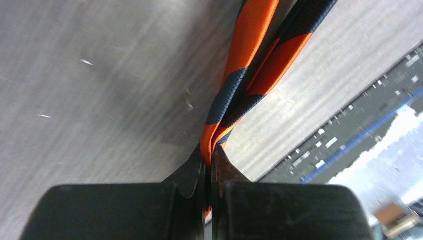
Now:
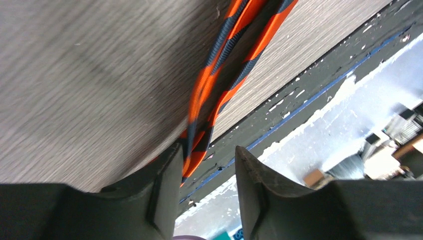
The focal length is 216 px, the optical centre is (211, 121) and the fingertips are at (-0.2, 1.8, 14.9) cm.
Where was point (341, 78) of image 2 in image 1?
[388, 116]
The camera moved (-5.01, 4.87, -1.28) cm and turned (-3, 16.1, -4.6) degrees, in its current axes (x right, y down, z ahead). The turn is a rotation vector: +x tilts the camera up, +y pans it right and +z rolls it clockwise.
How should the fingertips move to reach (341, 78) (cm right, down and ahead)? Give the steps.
In image 1: (388, 116)
Lens distortion: small
Corrected for the turn = (388, 116) rotated by (3, -16.1, 4.6) degrees = (304, 116)
Parallax in y = 116 - 78 = 38 px
Pixels from centre = 116 - 121 = -5 px
Depth = (focal length * move down - pixels from centre * move ahead) / parallax = (216 * 4.87 - (-5) * (-1.28)) / 38 = (1051.92 - 6.4) / 38 = 1045.52 / 38 = 27.5 cm
Right of the camera ~ 16.8 cm
Down from the camera ~ -5.5 cm
From the fingertips = (right, down, depth) - fingertips = (16.8, -5.5, 27.5) - (-0.2, 1.8, 14.9) = (17.0, -7.3, 12.6) cm
If I closed now, would that point be between the fingertips? no
